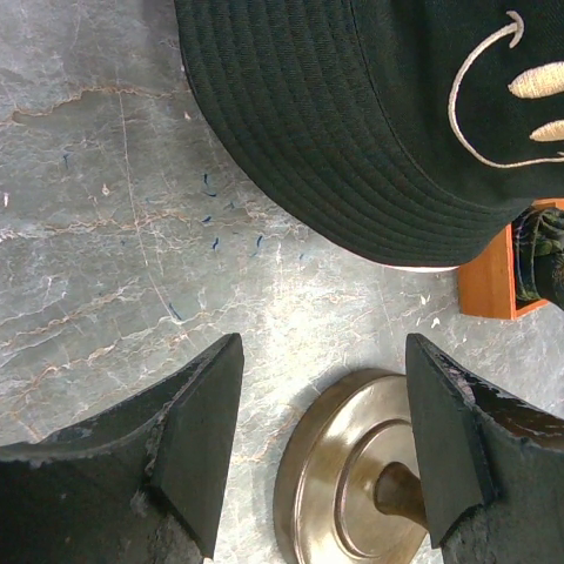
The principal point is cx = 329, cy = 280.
Give the coordinates of the black hat relative to where the fingertips meet when the gripper is closed, in centimeters, camera axes x right, y down, z forward.
Answer: (2.8, -7.2, 0.4)
pos of the black brim relative to cam, x right, y down, z forward, in centimeters
Answer: (-1.7, -6.7, 15.1)
